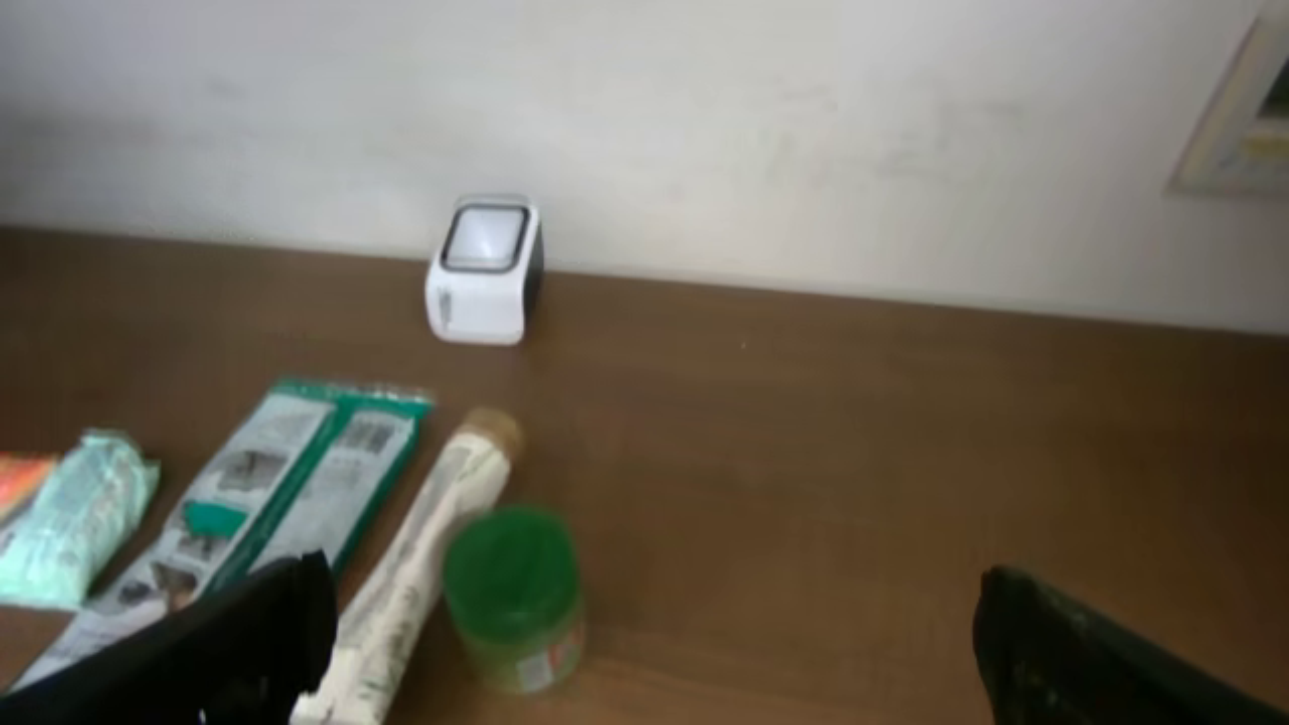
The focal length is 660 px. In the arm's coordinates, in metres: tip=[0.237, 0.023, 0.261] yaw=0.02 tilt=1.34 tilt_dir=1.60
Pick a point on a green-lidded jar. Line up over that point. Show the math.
Green-lidded jar: at (512, 591)
Going straight down, the gripper lands: below the picture
Offset right in the picture ≈ -0.065 m
Offset up in the picture ≈ 0.125 m
Picture right, in the arm's axes = (cos(yaw), sin(yaw)) = (cos(0.02), sin(0.02)) = (1.000, 0.020)
Picture up, in the arm's axes = (-sin(yaw), cos(yaw)) = (-0.020, 1.000)
Move = offset right × picture right + offset up × picture up = -0.065 × (1.000, 0.020) + 0.125 × (-0.020, 1.000) = (-0.068, 0.124) m
Target = tip + move = (0.237, 0.023) + (-0.068, 0.124) = (0.169, 0.147) m
Distance to move = √((-0.068)² + 0.124²) = 0.141 m
Lined up already (within 0.02 m)? 0.141 ≥ 0.02, so no
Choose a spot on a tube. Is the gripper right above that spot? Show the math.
Tube: at (387, 613)
Going straight down, the gripper lands: below the picture
Offset right in the picture ≈ -0.138 m
Offset up in the picture ≈ 0.136 m
Picture right, in the arm's axes = (cos(yaw), sin(yaw)) = (cos(0.02), sin(0.02)) = (1.000, 0.020)
Picture up, in the arm's axes = (-sin(yaw), cos(yaw)) = (-0.020, 1.000)
Move = offset right × picture right + offset up × picture up = -0.138 × (1.000, 0.020) + 0.136 × (-0.020, 1.000) = (-0.141, 0.133) m
Target = tip + move = (0.237, 0.023) + (-0.141, 0.133) = (0.096, 0.156) m
Distance to move = √((-0.141)² + 0.133²) = 0.194 m
Lined up (within 0.02 m)? 0.194 ≥ 0.02, so no
